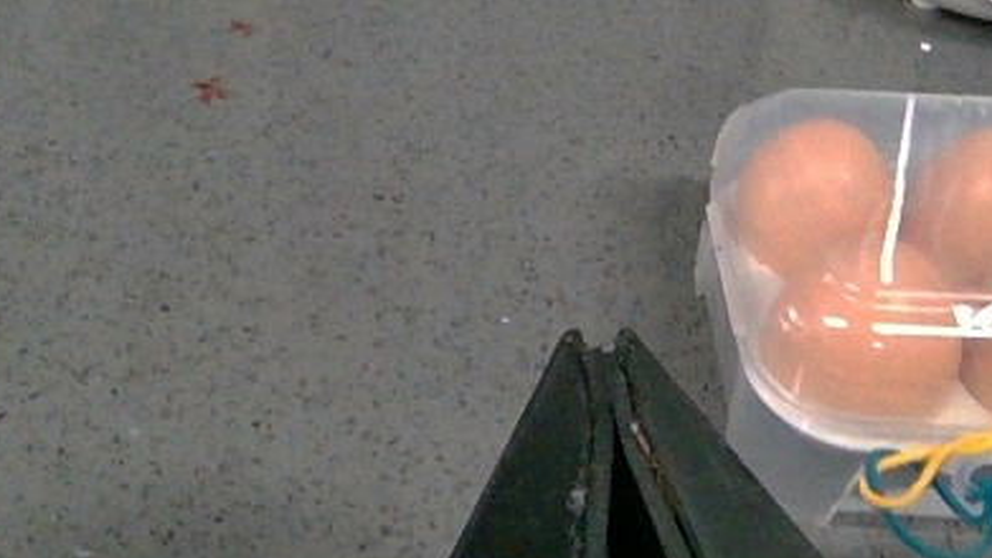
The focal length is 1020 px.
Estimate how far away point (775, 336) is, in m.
0.227
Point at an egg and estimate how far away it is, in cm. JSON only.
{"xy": [813, 188], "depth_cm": 24.9}
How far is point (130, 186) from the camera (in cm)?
32.6
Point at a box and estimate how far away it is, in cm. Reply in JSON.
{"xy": [919, 209], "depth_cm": 25.8}
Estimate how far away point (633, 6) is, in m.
0.457
